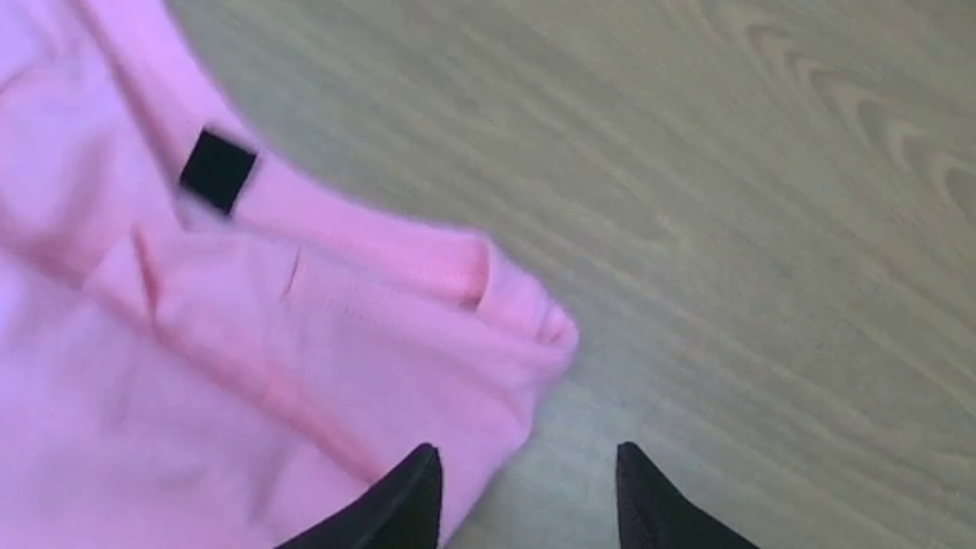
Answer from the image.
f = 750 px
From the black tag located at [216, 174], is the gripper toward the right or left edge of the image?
Right.
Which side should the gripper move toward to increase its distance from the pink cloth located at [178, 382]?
Right.
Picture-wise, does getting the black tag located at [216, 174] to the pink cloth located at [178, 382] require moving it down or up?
Down.
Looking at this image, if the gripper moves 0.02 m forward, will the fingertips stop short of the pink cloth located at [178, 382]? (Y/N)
Y.
